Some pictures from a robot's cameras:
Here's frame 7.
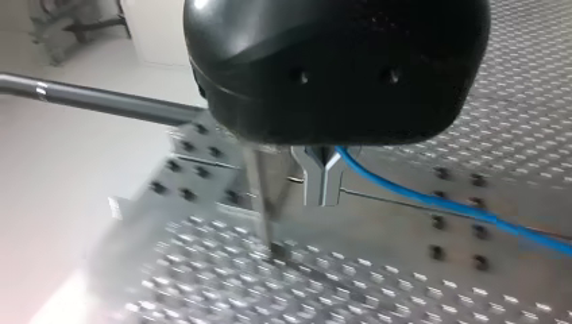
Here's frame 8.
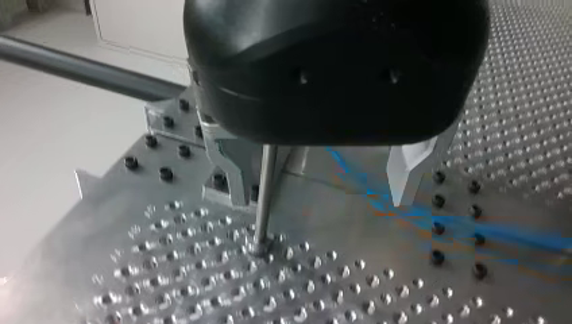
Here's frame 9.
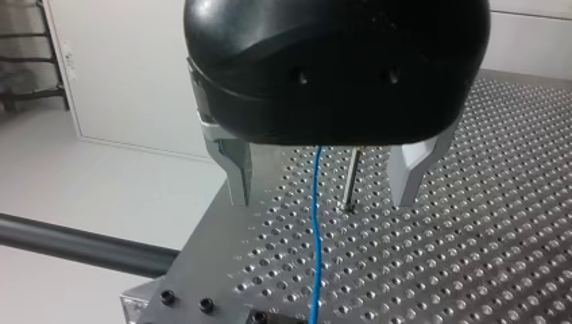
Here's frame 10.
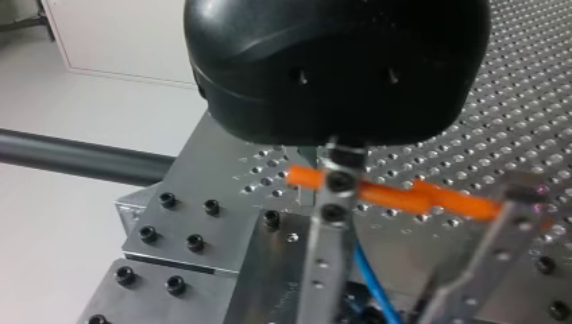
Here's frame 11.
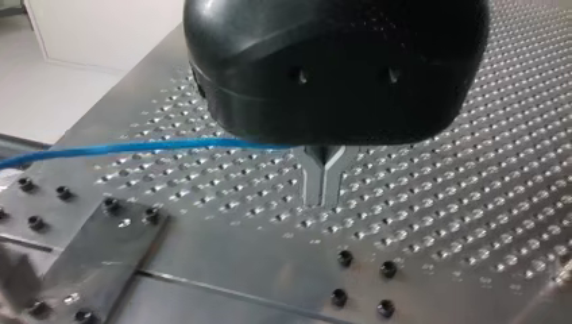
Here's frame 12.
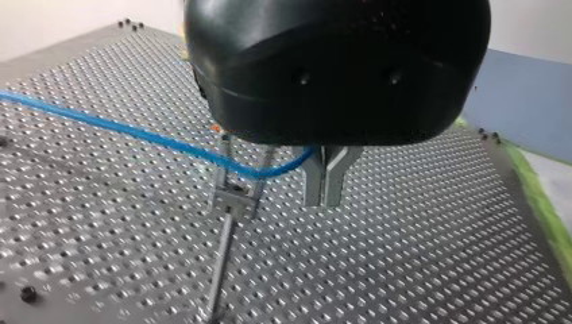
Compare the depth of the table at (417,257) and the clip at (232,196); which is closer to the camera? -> Pretty sure it's the clip.
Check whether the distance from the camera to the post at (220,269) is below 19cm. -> no
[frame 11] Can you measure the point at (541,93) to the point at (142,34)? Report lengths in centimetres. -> About 139.6cm, straight-line.
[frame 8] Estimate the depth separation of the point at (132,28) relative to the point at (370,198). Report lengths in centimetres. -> Depth difference is 139.5cm.
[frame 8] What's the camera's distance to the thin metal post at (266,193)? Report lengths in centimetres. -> 24.8cm.
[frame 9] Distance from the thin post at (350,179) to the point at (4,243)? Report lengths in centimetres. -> Roughly 34.5cm.
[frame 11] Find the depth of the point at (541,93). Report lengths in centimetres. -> Around 47.9cm.
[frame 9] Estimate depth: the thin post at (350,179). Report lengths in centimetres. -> Roughly 40.2cm from the viewpoint.
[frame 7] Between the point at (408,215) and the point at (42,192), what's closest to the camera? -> The point at (408,215) sits closer.
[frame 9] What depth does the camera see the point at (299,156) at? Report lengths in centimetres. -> It's 49.7cm away.
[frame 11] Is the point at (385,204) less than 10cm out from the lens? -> no
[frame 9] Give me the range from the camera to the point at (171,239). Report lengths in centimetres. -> Estimated at 134.4cm.
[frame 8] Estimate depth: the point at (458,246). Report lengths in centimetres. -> 30.6cm or so.
